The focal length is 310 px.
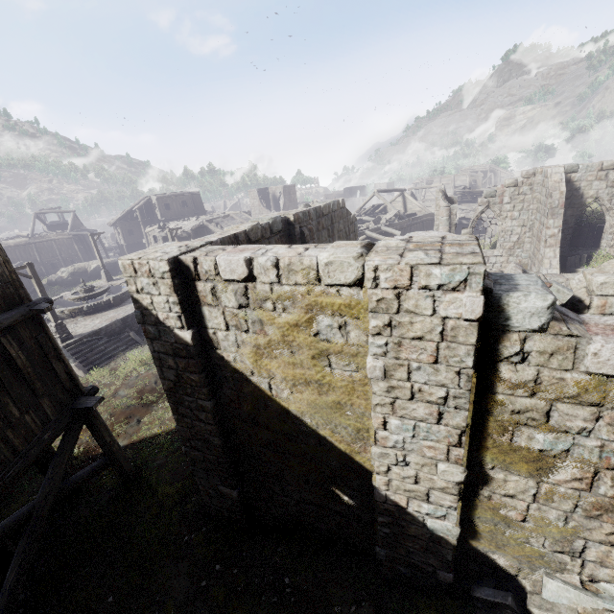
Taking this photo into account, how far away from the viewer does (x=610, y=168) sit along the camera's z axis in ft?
54.6

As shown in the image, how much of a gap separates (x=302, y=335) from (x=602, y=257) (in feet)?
70.0

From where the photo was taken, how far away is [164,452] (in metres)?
11.6

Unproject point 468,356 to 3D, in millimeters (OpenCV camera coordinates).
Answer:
(1961, 599, 3725)

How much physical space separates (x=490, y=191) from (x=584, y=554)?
1953cm

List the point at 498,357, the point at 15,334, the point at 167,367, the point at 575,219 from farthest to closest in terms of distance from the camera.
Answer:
the point at 575,219 > the point at 15,334 > the point at 167,367 > the point at 498,357

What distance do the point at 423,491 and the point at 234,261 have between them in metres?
4.75

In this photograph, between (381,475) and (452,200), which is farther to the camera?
(452,200)

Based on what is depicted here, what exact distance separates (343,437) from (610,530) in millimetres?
3873

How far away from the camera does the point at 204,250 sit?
5.62 metres

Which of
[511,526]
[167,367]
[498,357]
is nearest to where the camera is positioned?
[498,357]

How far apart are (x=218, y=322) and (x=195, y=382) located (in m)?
1.52

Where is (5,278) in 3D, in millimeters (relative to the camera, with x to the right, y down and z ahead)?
(-6749, -633, 6867)

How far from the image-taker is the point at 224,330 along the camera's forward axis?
571 cm

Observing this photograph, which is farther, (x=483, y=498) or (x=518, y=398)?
(x=483, y=498)

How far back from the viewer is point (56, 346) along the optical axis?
791cm

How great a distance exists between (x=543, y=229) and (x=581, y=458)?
55.3 feet

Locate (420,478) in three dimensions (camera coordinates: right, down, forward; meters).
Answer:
(1.78, 2.68, 4.81)

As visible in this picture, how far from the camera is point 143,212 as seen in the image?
4881 cm

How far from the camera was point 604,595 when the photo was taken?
4.66m

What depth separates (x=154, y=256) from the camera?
213 inches

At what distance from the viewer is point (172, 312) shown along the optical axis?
5660 millimetres

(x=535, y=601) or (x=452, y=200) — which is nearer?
(x=535, y=601)
